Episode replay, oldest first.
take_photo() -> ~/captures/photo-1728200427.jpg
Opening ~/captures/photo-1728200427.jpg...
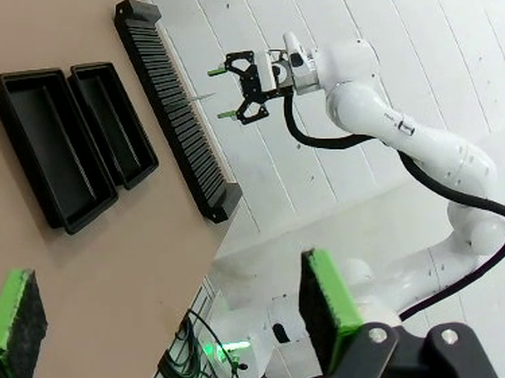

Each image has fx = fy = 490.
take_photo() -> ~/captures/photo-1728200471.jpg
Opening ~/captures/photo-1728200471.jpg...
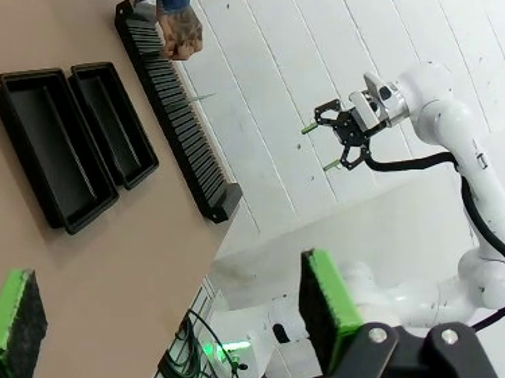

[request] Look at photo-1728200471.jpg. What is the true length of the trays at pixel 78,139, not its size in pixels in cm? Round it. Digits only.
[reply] 19
